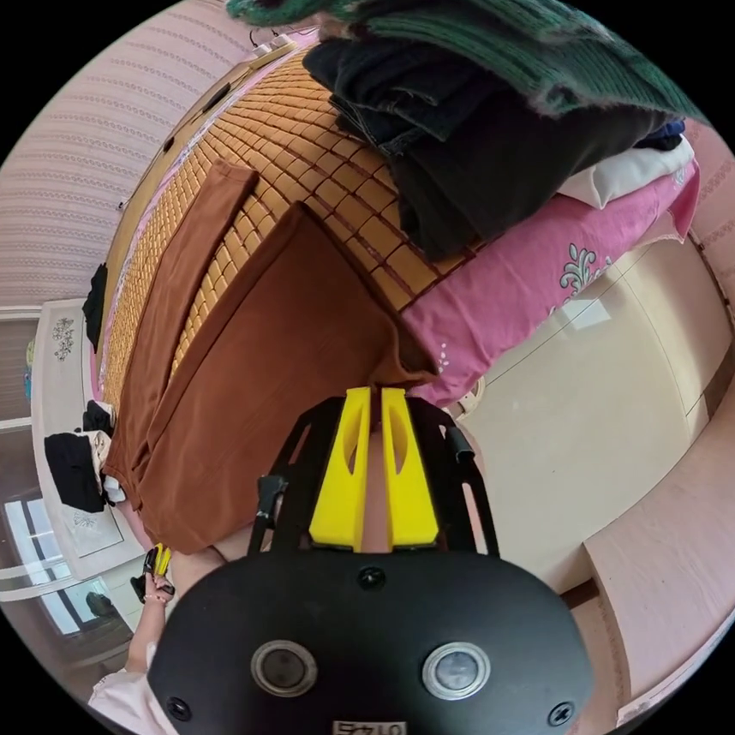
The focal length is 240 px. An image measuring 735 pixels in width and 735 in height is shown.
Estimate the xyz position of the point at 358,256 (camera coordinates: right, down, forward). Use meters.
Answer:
(-0.006, -0.072, 0.148)

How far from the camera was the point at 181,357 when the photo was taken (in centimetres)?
24.5

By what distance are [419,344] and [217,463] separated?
0.750 ft

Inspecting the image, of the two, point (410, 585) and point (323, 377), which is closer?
point (410, 585)

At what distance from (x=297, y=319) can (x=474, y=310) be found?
113 mm

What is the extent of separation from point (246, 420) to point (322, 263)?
13.6cm

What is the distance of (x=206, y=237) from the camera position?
8.74 inches

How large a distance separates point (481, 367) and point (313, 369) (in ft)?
0.36

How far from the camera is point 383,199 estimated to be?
14.1cm

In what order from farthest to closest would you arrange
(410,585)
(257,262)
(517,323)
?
1. (257,262)
2. (517,323)
3. (410,585)

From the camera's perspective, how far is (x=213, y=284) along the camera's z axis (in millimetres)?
216

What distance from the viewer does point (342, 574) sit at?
4.0cm

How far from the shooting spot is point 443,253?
0.12m

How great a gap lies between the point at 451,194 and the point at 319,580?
0.478 feet

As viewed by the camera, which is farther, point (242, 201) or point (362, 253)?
point (242, 201)

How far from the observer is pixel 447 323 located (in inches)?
5.18

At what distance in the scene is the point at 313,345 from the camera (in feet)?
0.51

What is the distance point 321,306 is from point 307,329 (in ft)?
0.06

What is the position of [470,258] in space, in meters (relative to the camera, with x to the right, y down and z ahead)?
(0.057, -0.061, 0.119)

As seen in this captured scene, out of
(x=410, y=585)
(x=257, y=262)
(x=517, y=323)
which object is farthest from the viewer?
(x=257, y=262)

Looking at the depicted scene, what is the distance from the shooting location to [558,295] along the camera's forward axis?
0.398 ft

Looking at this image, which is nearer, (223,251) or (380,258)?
(380,258)

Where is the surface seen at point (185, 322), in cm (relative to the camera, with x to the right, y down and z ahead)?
(-22.2, -5.9, 24.3)
